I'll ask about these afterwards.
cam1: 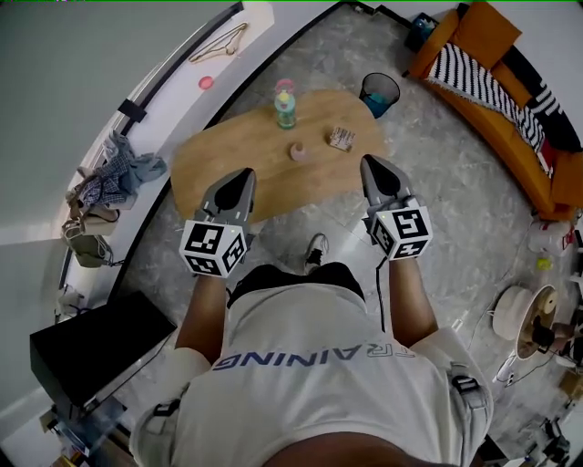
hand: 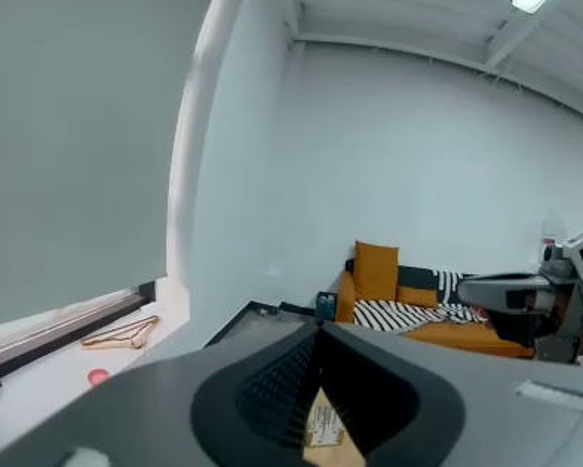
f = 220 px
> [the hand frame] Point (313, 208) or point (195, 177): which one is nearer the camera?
Point (195, 177)
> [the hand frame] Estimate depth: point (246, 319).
199 cm
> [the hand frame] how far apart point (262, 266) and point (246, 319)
51 cm
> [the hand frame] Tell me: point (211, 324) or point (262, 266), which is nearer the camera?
Point (211, 324)
